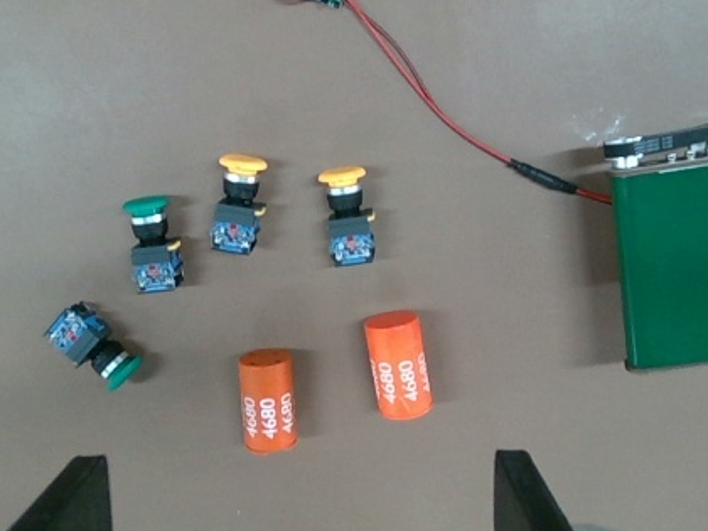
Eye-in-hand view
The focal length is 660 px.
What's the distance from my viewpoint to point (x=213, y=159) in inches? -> 21.6
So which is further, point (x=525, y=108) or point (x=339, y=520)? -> point (x=339, y=520)
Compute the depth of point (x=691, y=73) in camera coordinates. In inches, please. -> 20.3
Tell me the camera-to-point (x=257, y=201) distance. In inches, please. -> 21.9
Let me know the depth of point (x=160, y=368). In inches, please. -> 23.5
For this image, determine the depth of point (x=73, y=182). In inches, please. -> 21.9
